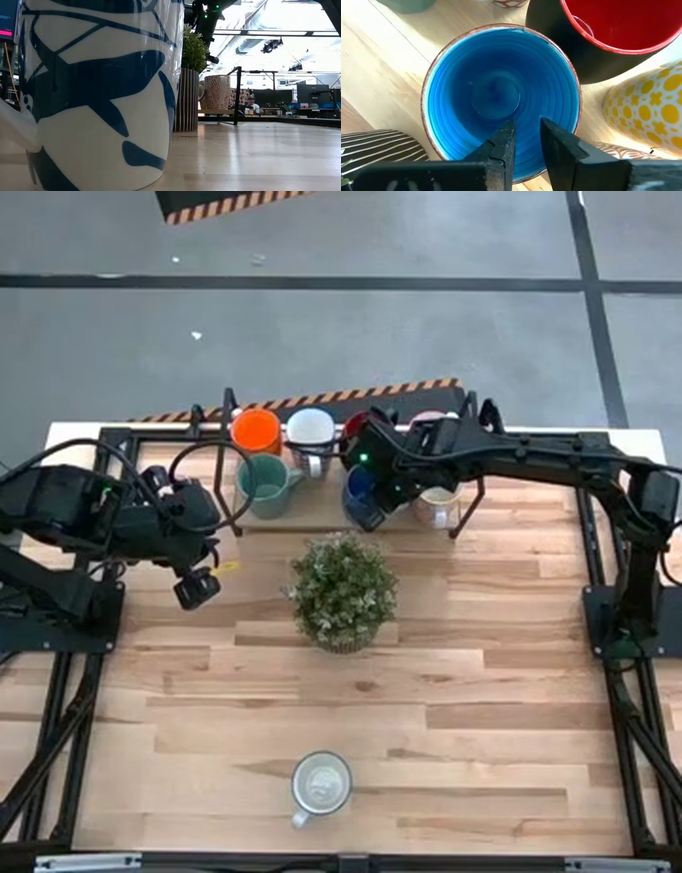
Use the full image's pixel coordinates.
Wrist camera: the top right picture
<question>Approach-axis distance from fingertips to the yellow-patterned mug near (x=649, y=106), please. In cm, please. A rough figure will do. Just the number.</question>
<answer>2</answer>
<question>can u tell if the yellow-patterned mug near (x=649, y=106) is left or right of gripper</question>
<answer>right</answer>
